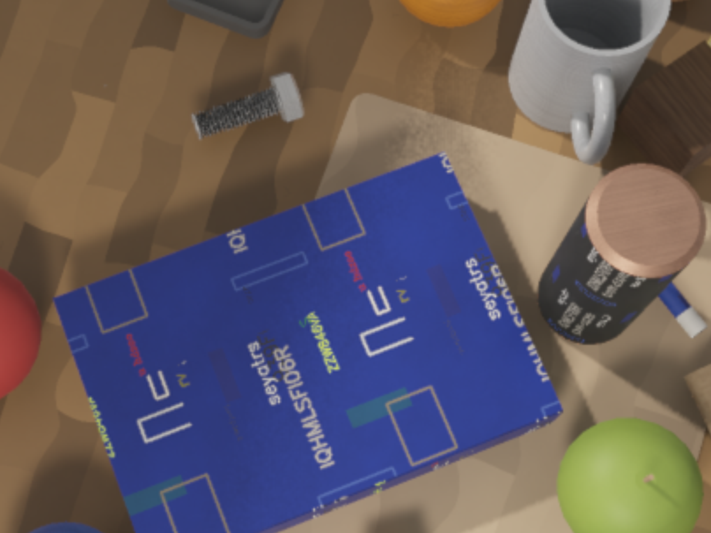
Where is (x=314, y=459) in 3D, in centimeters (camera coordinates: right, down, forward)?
(-2.0, 9.5, 63.8)

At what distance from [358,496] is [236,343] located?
0.322 ft

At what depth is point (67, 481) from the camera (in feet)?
2.184

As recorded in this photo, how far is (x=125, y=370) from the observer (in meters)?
0.648

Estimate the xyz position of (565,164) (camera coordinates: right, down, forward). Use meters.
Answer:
(0.116, -0.056, 0.727)

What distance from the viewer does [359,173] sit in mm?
721

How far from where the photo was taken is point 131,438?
0.638m

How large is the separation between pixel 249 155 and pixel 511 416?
0.207 metres

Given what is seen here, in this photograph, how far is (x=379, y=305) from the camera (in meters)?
0.662

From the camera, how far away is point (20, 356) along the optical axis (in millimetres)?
635

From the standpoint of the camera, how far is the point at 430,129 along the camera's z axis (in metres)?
0.730

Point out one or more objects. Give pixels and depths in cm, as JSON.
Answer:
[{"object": "bolt", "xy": [254, 108], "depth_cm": 71.1}, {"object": "cube", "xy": [689, 111], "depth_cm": 68.8}]

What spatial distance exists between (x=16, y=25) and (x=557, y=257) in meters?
0.337

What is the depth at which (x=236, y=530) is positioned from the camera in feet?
2.056

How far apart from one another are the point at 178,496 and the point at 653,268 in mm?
250
